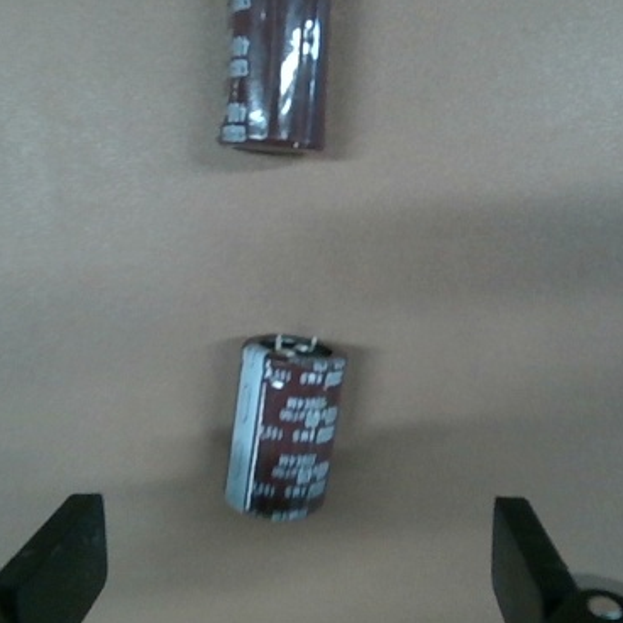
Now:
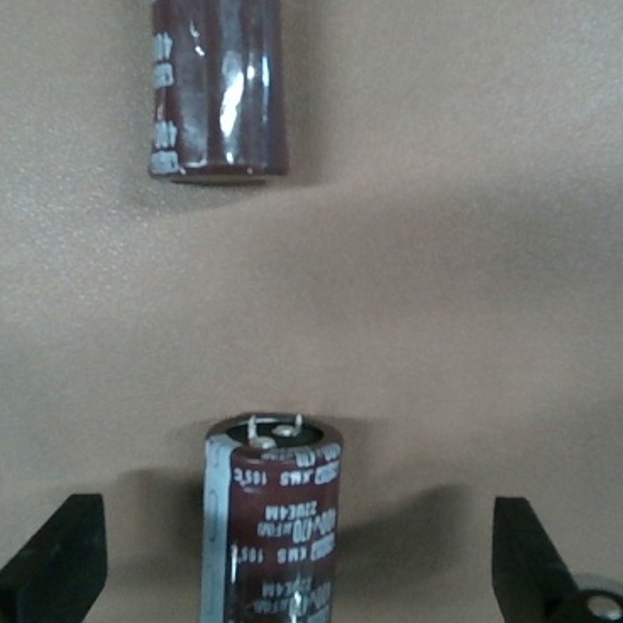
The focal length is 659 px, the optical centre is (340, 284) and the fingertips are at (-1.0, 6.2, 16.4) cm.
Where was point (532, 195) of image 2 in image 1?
[509, 183]
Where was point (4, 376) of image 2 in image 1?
[82, 289]
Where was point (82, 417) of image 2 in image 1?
[140, 327]
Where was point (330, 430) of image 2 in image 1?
[338, 351]
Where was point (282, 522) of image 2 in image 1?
[298, 410]
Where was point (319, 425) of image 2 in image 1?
[329, 347]
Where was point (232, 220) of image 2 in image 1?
[273, 182]
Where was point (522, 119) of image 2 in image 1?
[506, 122]
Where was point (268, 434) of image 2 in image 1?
[290, 348]
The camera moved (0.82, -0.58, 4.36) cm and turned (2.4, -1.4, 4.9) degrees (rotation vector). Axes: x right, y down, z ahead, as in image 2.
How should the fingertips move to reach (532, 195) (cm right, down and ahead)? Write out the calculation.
Match in image 1: (509, 183)
Lens distortion: small
With the camera's turn undone = (509, 183) rotated by (-2.4, 1.4, -4.9) degrees = (517, 196)
Shift in x = 517 - 532 = -15 px
Pixels from centre = 517 - 340 = 177 px
Depth = (focal length * move right - pixels from centre * move ahead) / shift = (659 * 0.82 - 177 * 4.36) / (-15) = (540.38 - 771.72) / (-15) = -231.34 / (-15) = 15.4 cm
Right of the camera = (x - centre x) * depth / focal length = (532 - 340) * 15.4 / 659 = 4.5 cm
Down from the camera = (y - centre y) * depth / focal length = (195 - 284) * 15.4 / 659 = -2.1 cm
Offset = (right, down, depth) - fingertips = (4.5, -2.1, 15.4) - (-1.0, 6.2, 16.4) = (5.5, -8.3, -1.0) cm
Between the fingers? no
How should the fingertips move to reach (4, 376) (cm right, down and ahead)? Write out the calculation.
Match in image 1: (82, 289)
Lens distortion: small
With the camera's turn undone = (82, 289) rotated by (-2.4, 1.4, -4.9) degrees = (102, 338)
Shift in x = 102 - 4 = 98 px
Pixels from centre = 102 - 340 = -238 px
Depth = (focal length * move right - pixels from centre * move ahead) / shift = (659 * 0.82 - (-238) * 4.36) / 98 = (540.38 - (-1037.68)) / 98 = 1578.06 / 98 = 16.1 cm
Right of the camera = (x - centre x) * depth / focal length = (4 - 340) * 16.1 / 659 = -8.2 cm
Down from the camera = (y - centre y) * depth / focal length = (376 - 284) * 16.1 / 659 = 2.2 cm
Offset = (right, down, depth) - fingertips = (-8.2, 2.2, 16.1) - (-1.0, 6.2, 16.4) = (-7.2, -4.0, -0.3) cm
Between the fingers? no
